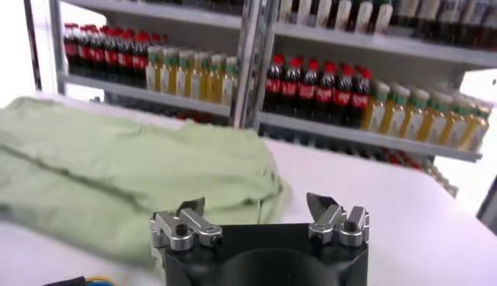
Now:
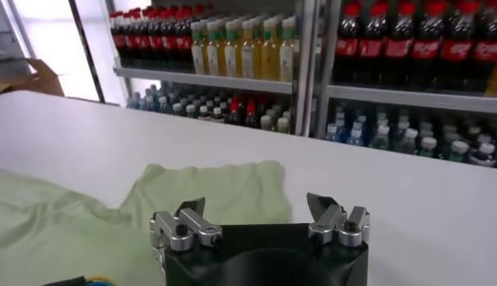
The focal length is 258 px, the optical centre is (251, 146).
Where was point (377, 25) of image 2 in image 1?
[294, 73]
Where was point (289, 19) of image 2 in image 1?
[231, 59]
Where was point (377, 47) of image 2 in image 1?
[294, 88]
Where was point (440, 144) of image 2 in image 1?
hidden
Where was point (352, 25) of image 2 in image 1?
[278, 70]
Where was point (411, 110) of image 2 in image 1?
[317, 139]
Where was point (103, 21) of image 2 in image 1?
[43, 27]
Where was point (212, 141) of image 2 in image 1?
[175, 130]
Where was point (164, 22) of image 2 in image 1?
[122, 42]
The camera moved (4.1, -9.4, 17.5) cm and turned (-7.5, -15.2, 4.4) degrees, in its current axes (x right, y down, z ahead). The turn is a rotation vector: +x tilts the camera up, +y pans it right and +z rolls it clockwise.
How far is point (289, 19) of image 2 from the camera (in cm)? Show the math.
In image 1: (231, 59)
Lens distortion: small
With the camera's turn undone = (231, 59) rotated by (7.5, 15.2, -4.4) degrees = (292, 17)
Disparity in x = 292 - 289 = 3 px, too small to triangulate
Depth by eye ~ 84.2 cm
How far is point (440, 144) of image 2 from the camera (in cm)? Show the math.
In image 1: hidden, so can't triangulate
Depth by eye ~ 82.5 cm
